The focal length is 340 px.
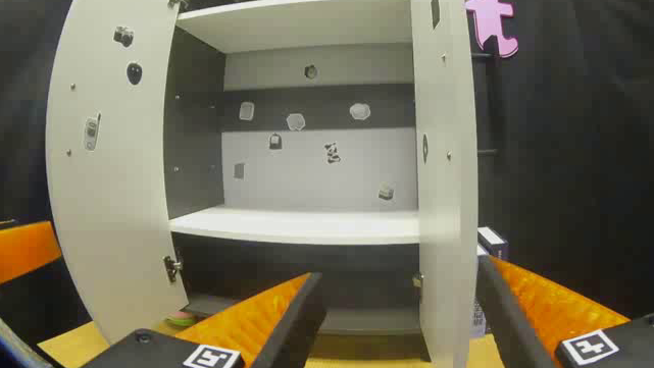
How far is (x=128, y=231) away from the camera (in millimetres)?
469

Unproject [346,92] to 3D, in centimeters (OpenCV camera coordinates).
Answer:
(4.8, -27.5, 83.5)

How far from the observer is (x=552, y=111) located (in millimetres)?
880

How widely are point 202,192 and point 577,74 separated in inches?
50.12

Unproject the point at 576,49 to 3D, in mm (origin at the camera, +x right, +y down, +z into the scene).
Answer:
(901, -532, 833)

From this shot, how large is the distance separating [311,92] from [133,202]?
22.14 inches

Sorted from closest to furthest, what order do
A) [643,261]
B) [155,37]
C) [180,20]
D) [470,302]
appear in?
1. [470,302]
2. [155,37]
3. [180,20]
4. [643,261]

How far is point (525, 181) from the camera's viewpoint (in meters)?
0.922

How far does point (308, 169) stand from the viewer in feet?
2.867

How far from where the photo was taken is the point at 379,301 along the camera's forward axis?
26.87 inches

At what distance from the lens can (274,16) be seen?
602 mm

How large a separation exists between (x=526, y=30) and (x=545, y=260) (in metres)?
0.945

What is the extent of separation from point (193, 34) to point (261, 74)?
0.250 m

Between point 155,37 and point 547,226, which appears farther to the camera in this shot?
point 547,226

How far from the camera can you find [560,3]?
0.825 m

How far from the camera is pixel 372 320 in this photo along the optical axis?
59.8cm

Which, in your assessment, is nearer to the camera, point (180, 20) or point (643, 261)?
point (180, 20)

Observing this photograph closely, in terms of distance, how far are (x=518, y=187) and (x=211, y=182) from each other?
0.921m

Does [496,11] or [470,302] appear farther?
[496,11]

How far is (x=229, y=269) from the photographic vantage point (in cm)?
83.9

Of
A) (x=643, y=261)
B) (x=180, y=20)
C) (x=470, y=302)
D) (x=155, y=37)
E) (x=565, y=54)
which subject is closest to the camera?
(x=470, y=302)

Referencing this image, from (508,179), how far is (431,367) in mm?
699

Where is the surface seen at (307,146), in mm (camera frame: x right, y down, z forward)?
(-53, -112, 866)
